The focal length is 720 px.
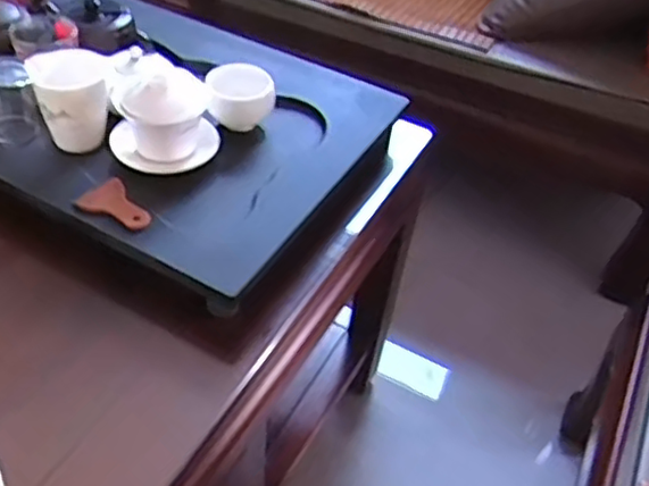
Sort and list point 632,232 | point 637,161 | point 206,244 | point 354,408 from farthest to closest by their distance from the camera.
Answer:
point 632,232, point 637,161, point 354,408, point 206,244

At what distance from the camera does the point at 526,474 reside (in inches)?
42.57

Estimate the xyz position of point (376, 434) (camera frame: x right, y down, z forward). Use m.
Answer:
(0.079, 0.292, 1.103)

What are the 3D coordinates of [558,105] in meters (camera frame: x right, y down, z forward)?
(0.416, -0.246, 1.306)

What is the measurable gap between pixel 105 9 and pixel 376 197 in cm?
39.2

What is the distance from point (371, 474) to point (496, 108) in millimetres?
689

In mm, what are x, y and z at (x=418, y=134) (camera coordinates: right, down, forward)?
(116, -134, 897)

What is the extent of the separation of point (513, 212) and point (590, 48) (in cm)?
50.9

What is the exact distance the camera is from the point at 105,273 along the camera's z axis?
720 millimetres

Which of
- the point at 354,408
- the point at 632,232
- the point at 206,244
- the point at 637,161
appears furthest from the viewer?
the point at 632,232

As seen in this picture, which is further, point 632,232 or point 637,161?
point 632,232

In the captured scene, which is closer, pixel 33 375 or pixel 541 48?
pixel 33 375

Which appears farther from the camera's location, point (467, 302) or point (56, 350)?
point (467, 302)

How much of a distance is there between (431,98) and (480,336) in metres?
0.462

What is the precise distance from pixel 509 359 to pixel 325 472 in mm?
469

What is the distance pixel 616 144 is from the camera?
1302mm

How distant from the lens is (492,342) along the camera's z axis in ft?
4.535

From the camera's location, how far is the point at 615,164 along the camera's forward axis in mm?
1336

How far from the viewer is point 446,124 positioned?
144.3 centimetres

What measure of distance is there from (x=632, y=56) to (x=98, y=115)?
872 mm

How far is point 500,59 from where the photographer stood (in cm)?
127.3

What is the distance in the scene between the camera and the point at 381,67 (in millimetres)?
1344

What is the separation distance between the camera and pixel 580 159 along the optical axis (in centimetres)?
135.1
